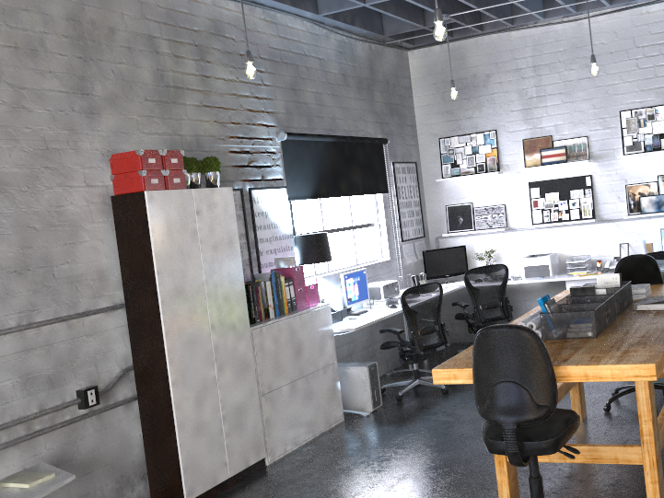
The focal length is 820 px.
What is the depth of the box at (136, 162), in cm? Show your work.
Opposite edges: (110, 164), (162, 158)
Actual size ~ 33.4 cm
Size in the image = sqrt((162 - 110)**2 + (164 - 158)**2) = 52 px
Distance from the camera = focal length * actual size / size in the image = 820 * 33.4 / 52 = 526.7 cm
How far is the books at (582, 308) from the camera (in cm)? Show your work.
Opposite edges: (562, 306), (599, 306)
Actual size ~ 22.9 cm
Size in the image = 599 - 562 = 37 px
Distance from the camera = focal length * actual size / size in the image = 820 * 22.9 / 37 = 507.5 cm
